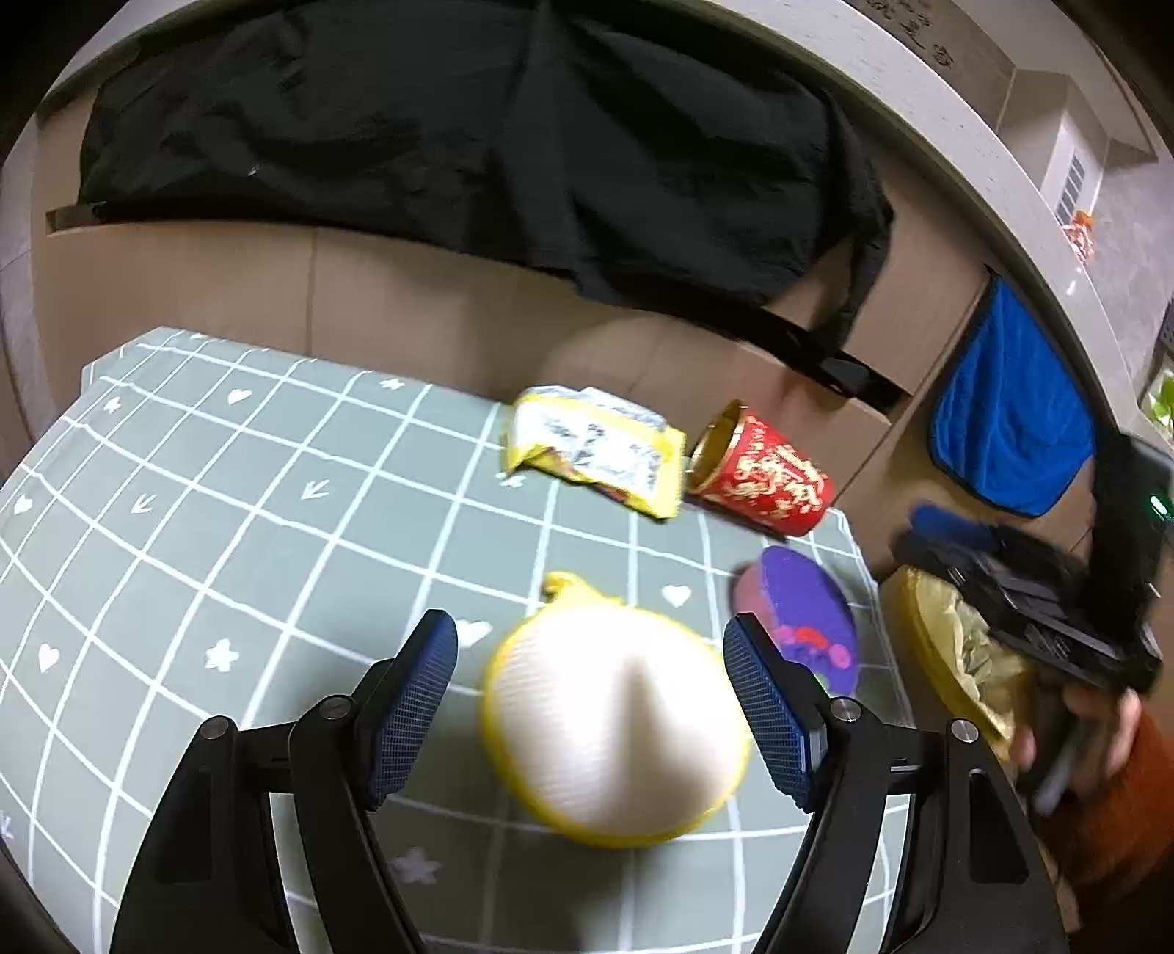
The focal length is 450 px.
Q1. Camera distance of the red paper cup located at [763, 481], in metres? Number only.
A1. 0.255

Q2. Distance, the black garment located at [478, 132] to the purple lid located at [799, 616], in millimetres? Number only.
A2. 295

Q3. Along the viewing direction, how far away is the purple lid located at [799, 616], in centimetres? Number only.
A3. 20.4

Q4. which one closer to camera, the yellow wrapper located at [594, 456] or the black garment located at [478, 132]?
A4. black garment

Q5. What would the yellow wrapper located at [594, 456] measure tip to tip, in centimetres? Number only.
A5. 10.9

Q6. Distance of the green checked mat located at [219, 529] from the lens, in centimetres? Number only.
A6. 15.8

